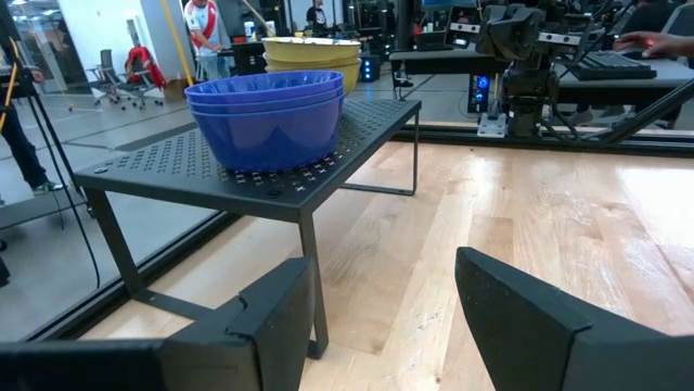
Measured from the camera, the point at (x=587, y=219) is 41.9 centimetres away.
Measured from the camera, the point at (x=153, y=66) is 492.9 centimetres away.
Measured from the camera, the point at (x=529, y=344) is 6.8 centimetres away.
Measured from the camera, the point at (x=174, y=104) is 510.8 centimetres away.
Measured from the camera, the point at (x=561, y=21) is 44.9 centimetres away.
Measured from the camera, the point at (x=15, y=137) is 256.1 centimetres away.
